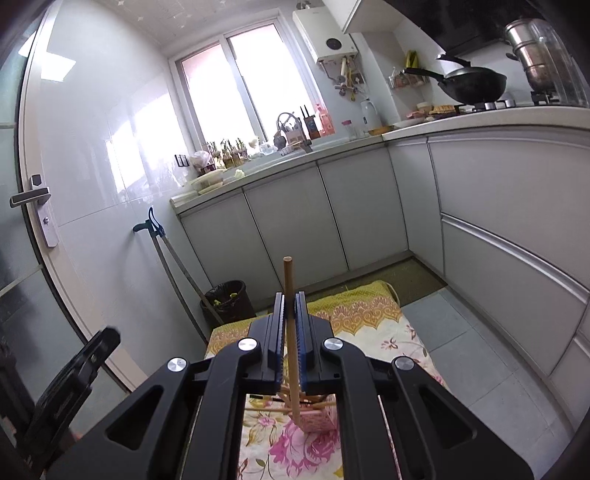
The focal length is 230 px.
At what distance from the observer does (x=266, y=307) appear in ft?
4.447

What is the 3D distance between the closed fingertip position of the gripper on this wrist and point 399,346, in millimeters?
456

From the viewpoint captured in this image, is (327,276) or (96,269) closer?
(96,269)

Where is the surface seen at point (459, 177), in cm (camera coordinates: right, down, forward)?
(57.6, -22.8, 59.5)

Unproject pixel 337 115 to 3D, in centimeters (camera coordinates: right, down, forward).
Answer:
(34.6, -96.0, 148.0)

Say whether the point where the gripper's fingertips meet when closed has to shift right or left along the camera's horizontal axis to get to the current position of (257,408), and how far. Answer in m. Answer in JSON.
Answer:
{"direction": "left", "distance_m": 0.073}

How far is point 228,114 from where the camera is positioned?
5.267 feet

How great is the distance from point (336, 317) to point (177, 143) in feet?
5.076

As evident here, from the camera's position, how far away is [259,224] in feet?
3.886

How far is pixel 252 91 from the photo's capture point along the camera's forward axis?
154.2 cm

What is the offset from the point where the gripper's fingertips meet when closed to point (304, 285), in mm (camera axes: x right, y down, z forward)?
(78, 207, 1188)

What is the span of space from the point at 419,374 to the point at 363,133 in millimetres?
1704

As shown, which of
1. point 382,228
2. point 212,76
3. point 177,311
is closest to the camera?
point 177,311

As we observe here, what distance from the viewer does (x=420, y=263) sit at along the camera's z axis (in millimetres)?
1216

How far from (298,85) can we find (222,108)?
25.54 inches

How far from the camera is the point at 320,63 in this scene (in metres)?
1.287

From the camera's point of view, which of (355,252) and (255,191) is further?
(355,252)

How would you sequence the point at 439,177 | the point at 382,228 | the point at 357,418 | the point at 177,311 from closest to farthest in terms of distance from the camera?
the point at 357,418 → the point at 439,177 → the point at 177,311 → the point at 382,228

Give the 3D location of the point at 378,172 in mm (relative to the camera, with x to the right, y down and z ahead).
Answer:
(465, -381, 1109)

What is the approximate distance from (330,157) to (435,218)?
58.8 cm

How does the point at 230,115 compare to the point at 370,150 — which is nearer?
the point at 370,150

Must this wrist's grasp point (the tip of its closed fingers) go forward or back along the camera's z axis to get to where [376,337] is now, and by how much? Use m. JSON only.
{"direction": "forward", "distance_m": 0.379}

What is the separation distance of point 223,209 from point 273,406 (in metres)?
0.972

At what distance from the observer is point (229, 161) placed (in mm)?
1607

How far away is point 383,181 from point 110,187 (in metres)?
1.290

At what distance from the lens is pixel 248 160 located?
1635 mm

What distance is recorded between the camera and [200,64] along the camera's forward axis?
1.429 meters
